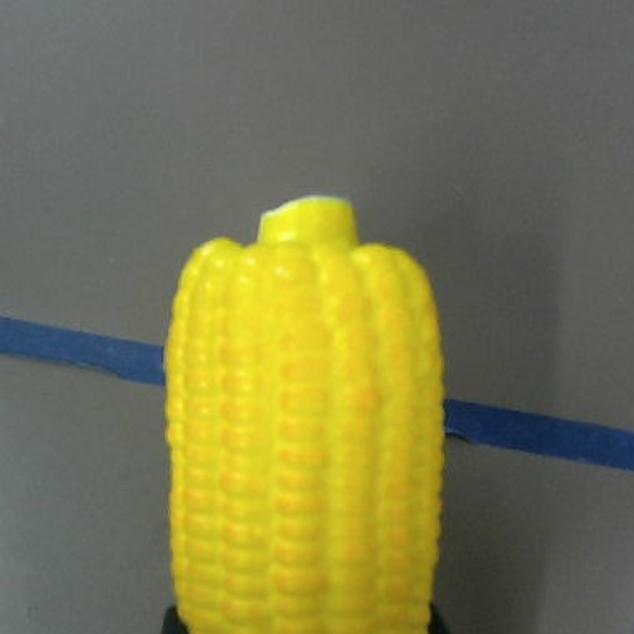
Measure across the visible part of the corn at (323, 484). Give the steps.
Actual size ≈ 4.8 cm
Endpoints: (172, 484), (440, 484)
Size in the image = 440 − 172 = 268 px
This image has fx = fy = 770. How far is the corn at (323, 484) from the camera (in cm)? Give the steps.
Distance = focal length × actual size / size in the image = 770 × 4.8 / 268 = 13.8 cm
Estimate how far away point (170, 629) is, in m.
0.146
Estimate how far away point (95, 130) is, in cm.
19.2
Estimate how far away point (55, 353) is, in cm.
19.2
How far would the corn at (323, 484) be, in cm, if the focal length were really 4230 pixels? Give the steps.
Distance = focal length × actual size / size in the image = 4230 × 4.8 / 268 = 75.8 cm
